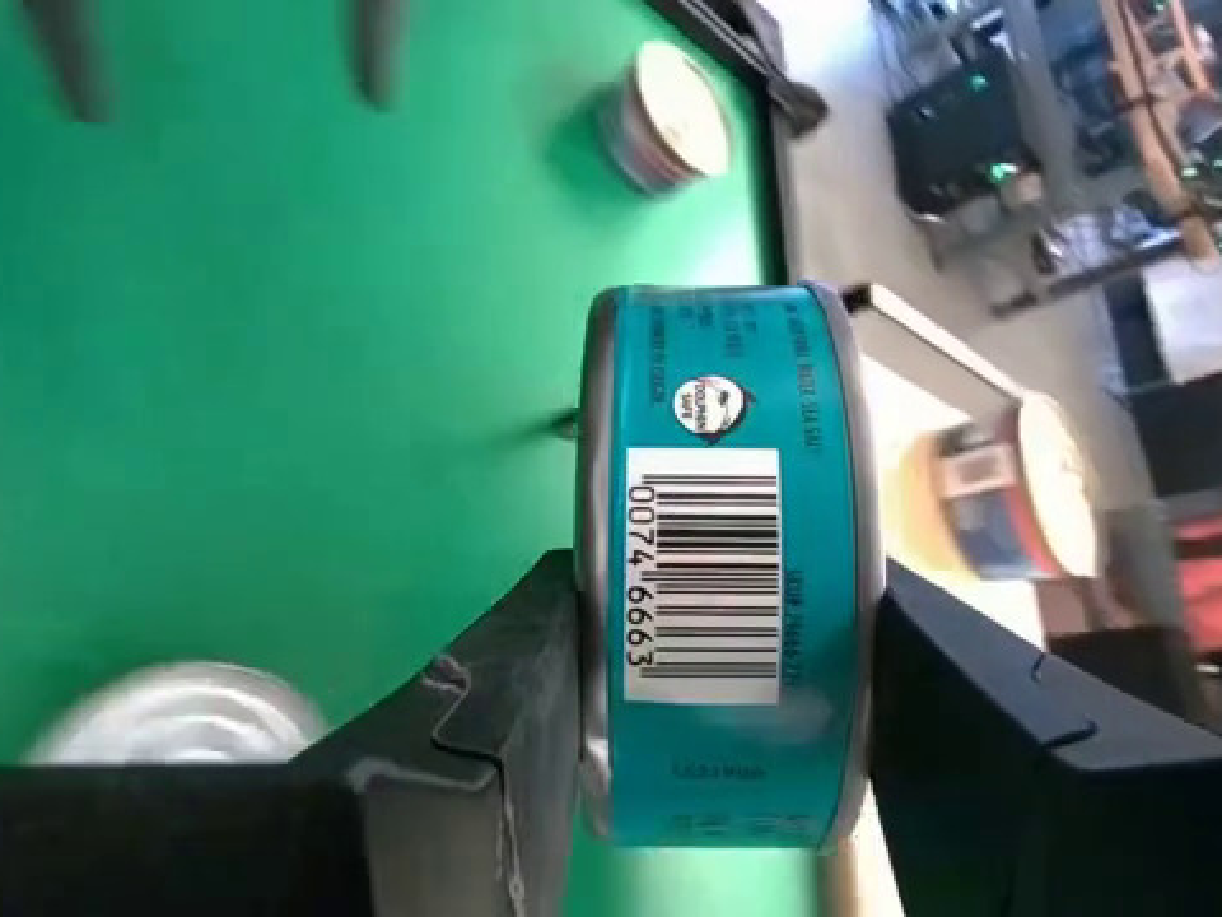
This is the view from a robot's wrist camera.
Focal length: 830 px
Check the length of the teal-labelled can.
~6.8 cm
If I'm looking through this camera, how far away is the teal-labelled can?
~8.9 cm
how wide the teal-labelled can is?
~3.4 cm
